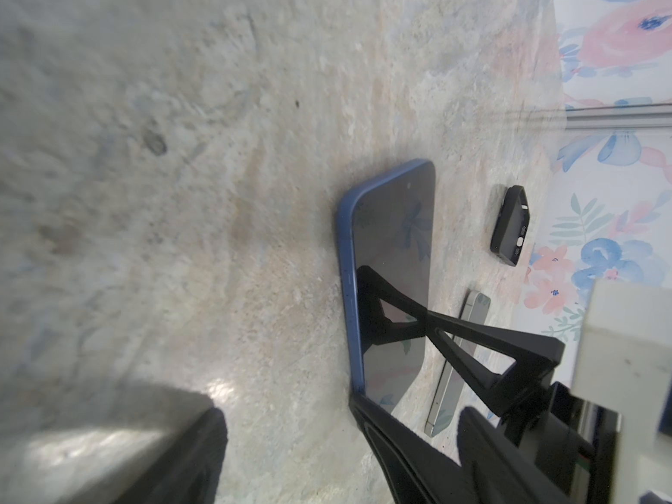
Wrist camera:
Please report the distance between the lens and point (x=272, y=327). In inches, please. Approximately 4.2 inches.
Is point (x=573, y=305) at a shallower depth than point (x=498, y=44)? No.
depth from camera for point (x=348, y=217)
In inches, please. Approximately 4.4 inches.
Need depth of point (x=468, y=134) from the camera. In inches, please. Approximately 8.0 inches.
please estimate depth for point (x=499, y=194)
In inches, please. Approximately 11.9 inches.
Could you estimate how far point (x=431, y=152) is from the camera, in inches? Approximately 6.6 inches.
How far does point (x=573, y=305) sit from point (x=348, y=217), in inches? Approximately 27.8 inches.
